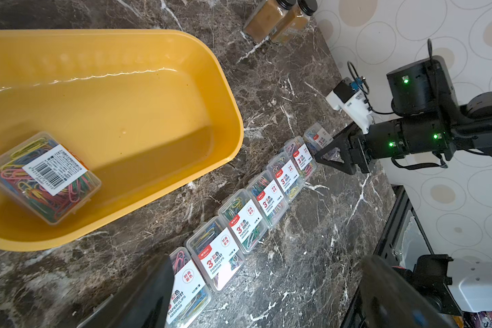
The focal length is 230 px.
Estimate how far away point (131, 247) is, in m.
0.249
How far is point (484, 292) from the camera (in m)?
0.347
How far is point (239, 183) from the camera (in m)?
0.353
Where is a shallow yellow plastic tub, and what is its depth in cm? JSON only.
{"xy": [129, 94], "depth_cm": 28.1}
